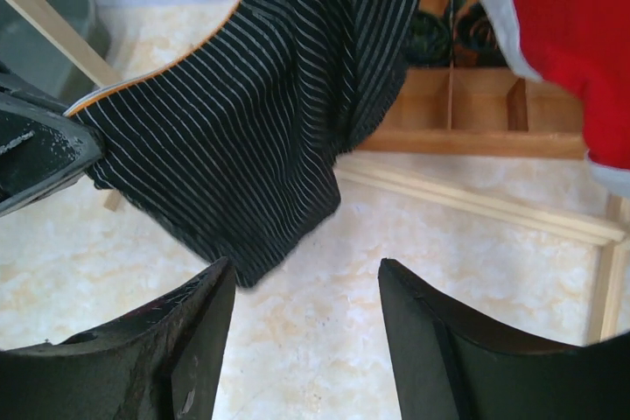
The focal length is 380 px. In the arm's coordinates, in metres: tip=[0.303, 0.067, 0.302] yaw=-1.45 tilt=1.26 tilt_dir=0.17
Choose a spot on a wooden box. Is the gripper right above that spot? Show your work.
Wooden box: pixel (473, 109)
Going straight down, the gripper lands at: (354, 329)
Gap right in the image ≈ 0.161 m
Gap up in the image ≈ 0.262 m
Image right, in the arm's axes = (cos(yaw), sin(yaw)) = (cos(-1.45), sin(-1.45)) = (0.121, -0.993)
Image up, in the arm's axes = (-sin(yaw), cos(yaw)) = (0.993, 0.121)
Move = gap right × image right + gap up × image up = 0.161 × (0.121, -0.993) + 0.262 × (0.993, 0.121) = (0.280, -0.128) m
Goal = tip + move = (0.303, 0.067) + (0.280, -0.128) = (0.583, -0.061) m
Length of the move = √(0.280² + (-0.128)²) = 0.308 m
Lined up (within 0.02 m)? 0.308 ≥ 0.02, so no
